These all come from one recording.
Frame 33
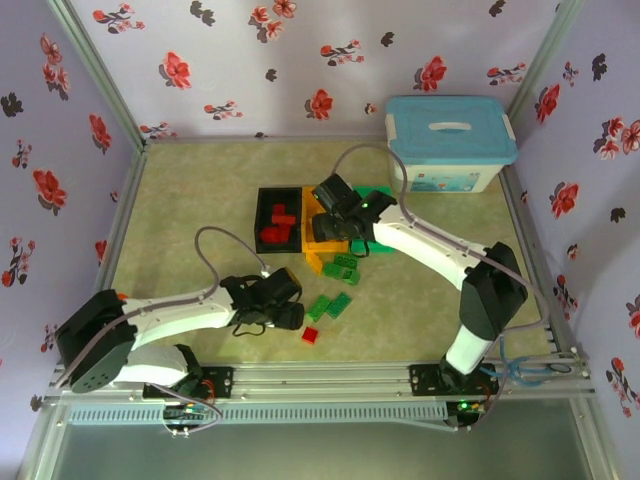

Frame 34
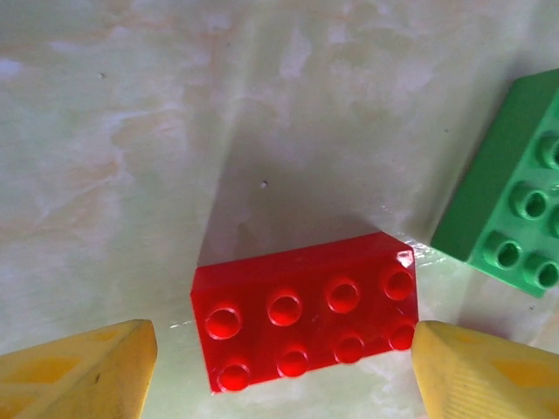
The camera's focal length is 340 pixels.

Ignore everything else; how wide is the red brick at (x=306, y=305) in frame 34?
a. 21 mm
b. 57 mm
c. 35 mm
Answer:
c
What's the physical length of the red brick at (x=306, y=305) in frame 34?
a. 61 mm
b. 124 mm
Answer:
a
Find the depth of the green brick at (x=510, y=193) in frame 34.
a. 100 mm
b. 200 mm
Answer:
a
